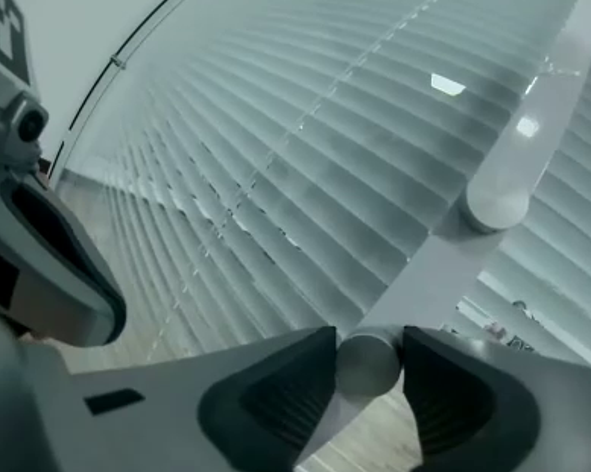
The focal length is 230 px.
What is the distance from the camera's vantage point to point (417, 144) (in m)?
0.145

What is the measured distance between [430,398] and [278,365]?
66 millimetres

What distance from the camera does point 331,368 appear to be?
0.107 metres

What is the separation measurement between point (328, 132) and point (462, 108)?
0.114 meters

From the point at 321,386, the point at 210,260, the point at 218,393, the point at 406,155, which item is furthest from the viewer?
the point at 210,260

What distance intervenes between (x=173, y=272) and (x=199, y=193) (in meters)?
0.094

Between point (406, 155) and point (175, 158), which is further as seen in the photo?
point (175, 158)

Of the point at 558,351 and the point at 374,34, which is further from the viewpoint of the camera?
the point at 374,34

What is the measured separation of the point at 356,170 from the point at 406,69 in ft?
0.369

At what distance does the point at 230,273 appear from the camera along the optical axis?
0.219m

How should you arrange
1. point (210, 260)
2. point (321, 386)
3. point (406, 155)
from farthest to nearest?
point (210, 260) > point (406, 155) > point (321, 386)

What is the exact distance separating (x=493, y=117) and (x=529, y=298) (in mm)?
136

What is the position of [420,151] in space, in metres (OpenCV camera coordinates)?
(0.089, -0.063, 0.143)

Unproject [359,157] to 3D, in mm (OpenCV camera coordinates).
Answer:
(48, -62, 167)

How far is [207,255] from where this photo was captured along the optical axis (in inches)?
9.44

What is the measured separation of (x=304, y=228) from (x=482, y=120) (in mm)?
164

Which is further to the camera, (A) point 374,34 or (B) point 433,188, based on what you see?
(A) point 374,34

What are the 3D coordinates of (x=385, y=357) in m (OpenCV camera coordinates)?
(0.041, 0.062, 0.102)

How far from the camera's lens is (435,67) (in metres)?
0.146

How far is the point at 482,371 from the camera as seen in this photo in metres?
0.052

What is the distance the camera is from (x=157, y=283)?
0.279 metres

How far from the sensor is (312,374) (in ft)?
0.308

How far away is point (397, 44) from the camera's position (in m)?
0.168
